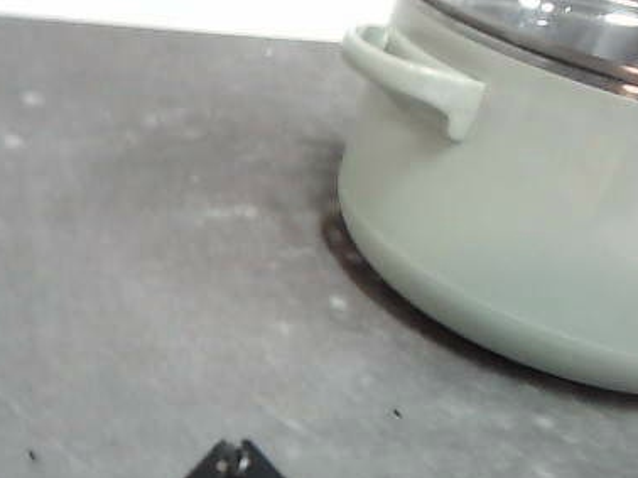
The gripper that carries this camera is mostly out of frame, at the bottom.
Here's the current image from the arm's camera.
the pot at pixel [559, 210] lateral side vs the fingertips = right
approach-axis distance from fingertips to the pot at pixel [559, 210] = 17.2 centimetres
